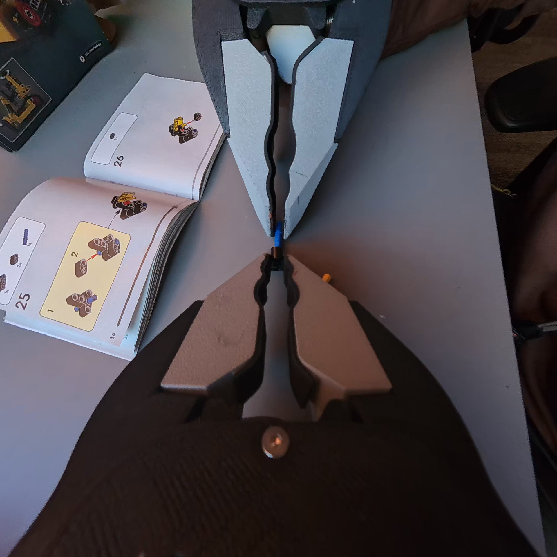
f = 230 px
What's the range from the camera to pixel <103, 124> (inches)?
8.2
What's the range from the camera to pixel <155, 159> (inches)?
7.3
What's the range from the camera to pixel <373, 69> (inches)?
4.4
